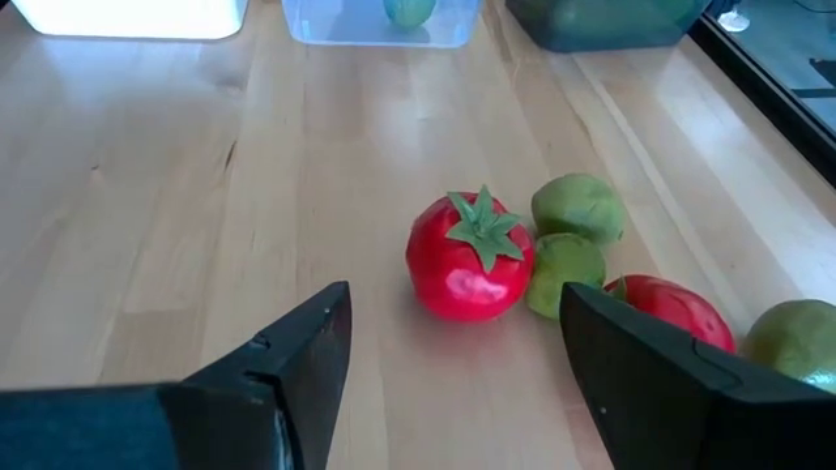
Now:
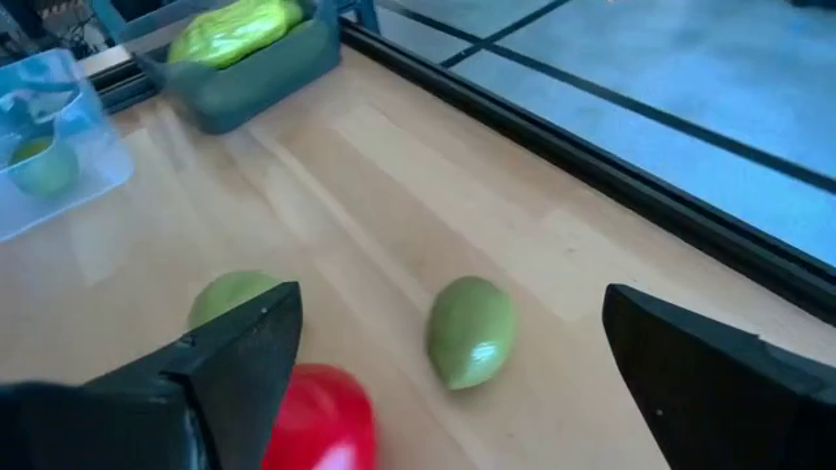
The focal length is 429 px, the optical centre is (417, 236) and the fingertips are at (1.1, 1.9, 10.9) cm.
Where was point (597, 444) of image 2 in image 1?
out of view
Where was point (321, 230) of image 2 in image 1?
[636, 181]
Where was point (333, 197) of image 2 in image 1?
[652, 161]
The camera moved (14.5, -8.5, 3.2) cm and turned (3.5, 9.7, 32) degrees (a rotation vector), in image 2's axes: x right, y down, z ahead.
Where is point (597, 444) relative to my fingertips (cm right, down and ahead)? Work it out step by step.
In image 1: out of view, so can't triangulate
Depth by eye ≈ 20.9 cm
Right of the camera ≈ 8.8 cm
Down from the camera ≈ 10.3 cm
From the fingertips = (right, down, depth) − fingertips = (8.8, 10.3, 20.9) − (1.1, 1.9, 10.9) = (7.7, 8.4, 10.0) cm
Would the fingertips close on that exact spot? no
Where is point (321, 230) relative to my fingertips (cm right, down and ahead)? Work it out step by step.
In image 1: (636, 181)
Lens distortion: small
Without the rotation = (636, 181) rotated by (-3.5, -9.7, -32) degrees = (503, 128)
Parallax in x = 503 − 321 = 182 px
Pixels from centre = 503 − 417 = 86 px
Depth = (focal length × move right − pixels from centre × move ahead) ÷ parallax = (429 × 14.5 − 86 × 3.2) ÷ 182 = (6220.5 − 275.2) ÷ 182 = 5945.3 ÷ 182 = 32.7 cm
Right of the camera = (x − centre x) × depth ÷ focal length = (321 − 417) × 32.7 ÷ 429 = -7.3 cm
Down from the camera = (y − centre y) × depth ÷ focal length = (230 − 236) × 32.7 ÷ 429 = -0.5 cm
From the fingertips = (right, down, depth) − fingertips = (-7.3, -0.5, 32.7) − (1.1, 1.9, 10.9) = (-8.4, -2.4, 21.8) cm
Would the fingertips close on that exact spot? no
